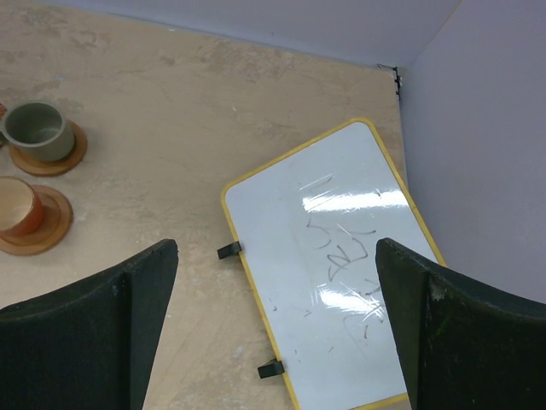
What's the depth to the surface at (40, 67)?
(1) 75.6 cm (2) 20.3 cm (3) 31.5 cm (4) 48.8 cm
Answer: 4
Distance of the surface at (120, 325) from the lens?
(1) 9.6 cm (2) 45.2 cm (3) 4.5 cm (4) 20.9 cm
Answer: 1
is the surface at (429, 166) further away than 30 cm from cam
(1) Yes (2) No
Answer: 1
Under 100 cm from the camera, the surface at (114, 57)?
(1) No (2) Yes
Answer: 2
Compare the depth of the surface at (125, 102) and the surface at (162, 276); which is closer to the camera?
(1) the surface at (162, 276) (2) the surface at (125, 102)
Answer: 1
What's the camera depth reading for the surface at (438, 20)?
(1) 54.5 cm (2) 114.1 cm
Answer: 1
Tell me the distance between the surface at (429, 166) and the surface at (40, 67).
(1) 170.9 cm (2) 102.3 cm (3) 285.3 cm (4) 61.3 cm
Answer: 4
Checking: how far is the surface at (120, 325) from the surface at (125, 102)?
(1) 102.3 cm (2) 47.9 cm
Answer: 2
